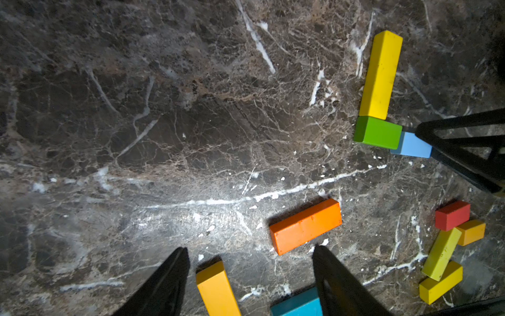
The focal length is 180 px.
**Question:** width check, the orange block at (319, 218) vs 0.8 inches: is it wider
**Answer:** Yes.

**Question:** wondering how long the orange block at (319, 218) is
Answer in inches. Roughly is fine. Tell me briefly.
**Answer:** Around 4 inches long.

